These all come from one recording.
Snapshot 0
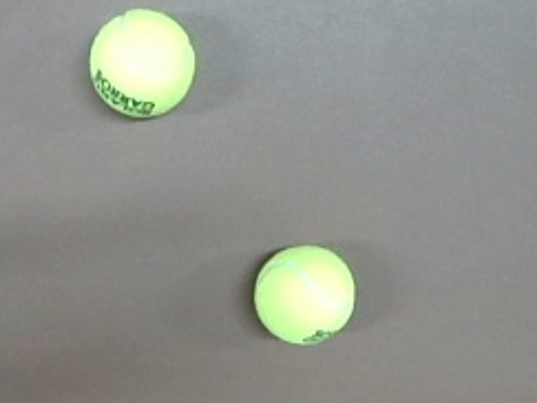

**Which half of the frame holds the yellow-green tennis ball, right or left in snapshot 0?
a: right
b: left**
b

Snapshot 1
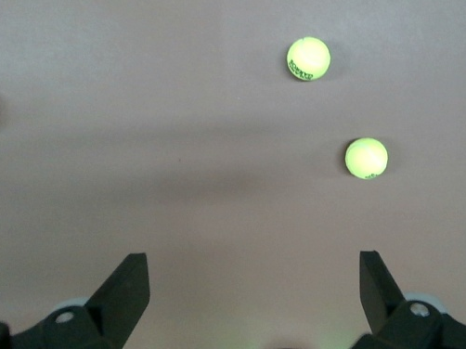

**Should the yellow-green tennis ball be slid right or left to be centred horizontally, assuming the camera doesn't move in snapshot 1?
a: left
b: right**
a

